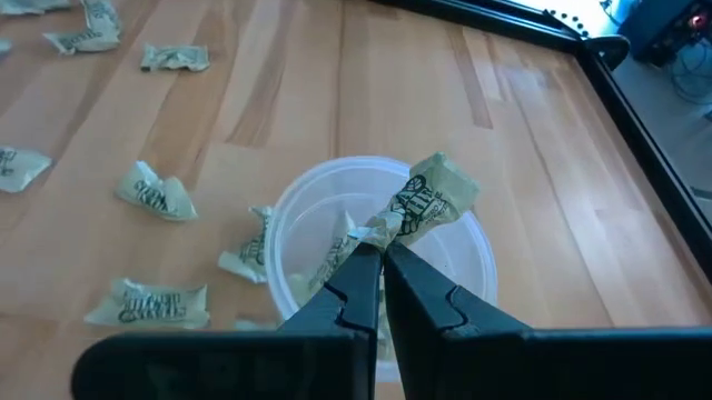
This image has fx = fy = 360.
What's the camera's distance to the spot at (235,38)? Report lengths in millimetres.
353 mm

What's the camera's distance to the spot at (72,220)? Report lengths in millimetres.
215 mm

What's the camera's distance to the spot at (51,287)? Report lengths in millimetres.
193 mm

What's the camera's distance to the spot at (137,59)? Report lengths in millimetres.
304 mm

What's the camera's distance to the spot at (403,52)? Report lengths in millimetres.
414 mm

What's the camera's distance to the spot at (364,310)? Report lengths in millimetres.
65 mm

